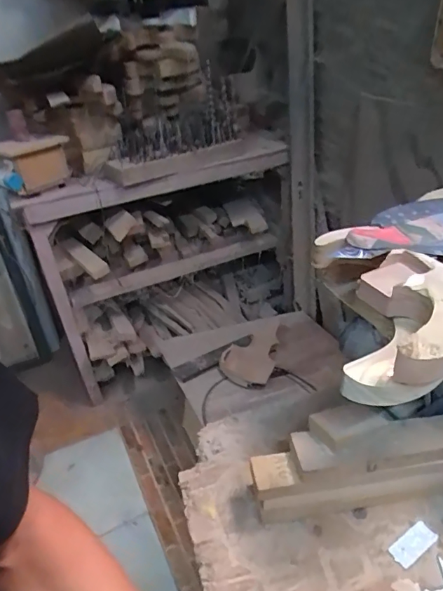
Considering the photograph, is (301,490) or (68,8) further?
(68,8)

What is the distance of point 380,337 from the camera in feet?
1.97

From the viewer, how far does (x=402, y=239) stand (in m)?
0.60

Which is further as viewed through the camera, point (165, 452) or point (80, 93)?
point (165, 452)

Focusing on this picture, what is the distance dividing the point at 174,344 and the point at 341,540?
1.15 m

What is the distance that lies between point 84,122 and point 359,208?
0.95 m

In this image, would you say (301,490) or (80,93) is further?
(80,93)

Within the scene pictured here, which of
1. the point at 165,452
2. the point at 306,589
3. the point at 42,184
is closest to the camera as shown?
the point at 306,589

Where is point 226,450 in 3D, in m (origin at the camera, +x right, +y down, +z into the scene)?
(0.008, 0.274, 0.772)

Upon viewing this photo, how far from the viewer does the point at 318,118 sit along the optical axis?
1.45 metres

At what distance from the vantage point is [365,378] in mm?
489

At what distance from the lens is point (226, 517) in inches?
26.72

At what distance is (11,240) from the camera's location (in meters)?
1.74

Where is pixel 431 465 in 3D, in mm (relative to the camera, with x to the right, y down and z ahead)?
(311, 252, 648)

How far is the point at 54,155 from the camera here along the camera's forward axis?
1227 mm

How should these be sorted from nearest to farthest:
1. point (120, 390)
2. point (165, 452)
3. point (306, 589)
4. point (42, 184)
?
point (306, 589) < point (42, 184) < point (165, 452) < point (120, 390)

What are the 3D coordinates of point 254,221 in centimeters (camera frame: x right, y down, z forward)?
(12.3, -27.9, 165.0)

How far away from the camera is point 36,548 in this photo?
356mm

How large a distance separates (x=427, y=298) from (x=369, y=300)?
0.08 meters

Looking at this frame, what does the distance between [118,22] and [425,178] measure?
949 mm

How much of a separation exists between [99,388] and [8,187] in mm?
866

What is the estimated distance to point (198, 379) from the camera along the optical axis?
1.40 m

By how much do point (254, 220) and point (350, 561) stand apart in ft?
4.01
